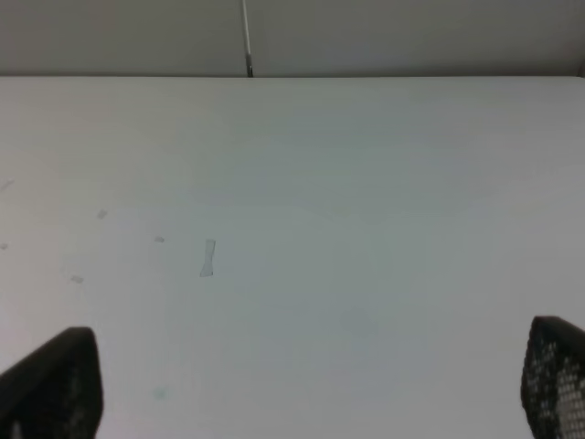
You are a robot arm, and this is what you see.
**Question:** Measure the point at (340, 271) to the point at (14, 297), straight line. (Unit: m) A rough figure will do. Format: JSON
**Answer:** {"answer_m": 0.26}

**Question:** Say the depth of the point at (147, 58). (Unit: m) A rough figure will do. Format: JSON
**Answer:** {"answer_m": 0.70}

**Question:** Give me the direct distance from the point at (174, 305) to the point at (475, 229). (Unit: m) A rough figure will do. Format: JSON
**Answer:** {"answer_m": 0.27}

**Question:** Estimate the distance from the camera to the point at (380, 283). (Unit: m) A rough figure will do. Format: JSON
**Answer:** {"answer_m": 0.45}

